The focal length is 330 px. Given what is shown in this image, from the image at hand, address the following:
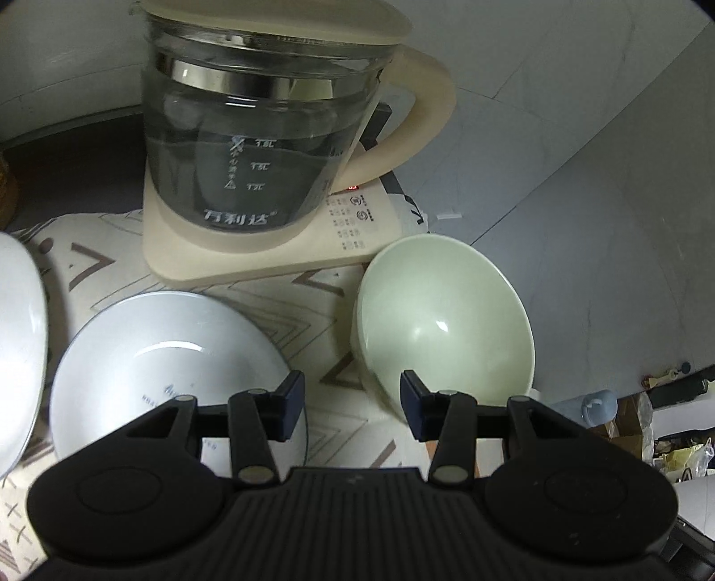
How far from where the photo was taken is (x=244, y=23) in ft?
0.289

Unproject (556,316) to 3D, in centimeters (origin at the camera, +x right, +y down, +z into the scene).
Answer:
(52.4, 5.0, 74.3)

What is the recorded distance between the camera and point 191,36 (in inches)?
3.66

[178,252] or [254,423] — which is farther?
[178,252]

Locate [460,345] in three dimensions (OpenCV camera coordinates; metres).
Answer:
(0.094, 0.042, 0.279)

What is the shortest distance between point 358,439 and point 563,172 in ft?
2.501

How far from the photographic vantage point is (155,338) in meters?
0.194

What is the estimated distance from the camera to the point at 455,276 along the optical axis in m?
0.259

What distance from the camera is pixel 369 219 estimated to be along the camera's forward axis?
290 mm

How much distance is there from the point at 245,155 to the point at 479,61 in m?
0.347

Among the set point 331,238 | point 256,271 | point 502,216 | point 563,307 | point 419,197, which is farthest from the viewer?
point 502,216

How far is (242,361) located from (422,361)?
147 mm

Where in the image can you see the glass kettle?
[264,130]

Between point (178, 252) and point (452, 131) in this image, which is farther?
point (452, 131)

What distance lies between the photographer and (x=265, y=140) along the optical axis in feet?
0.470

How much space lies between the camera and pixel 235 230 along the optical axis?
203 mm

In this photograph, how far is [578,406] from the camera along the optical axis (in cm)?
50.1

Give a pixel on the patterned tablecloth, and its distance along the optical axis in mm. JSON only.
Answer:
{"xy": [313, 291], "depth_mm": 266}

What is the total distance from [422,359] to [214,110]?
237 millimetres
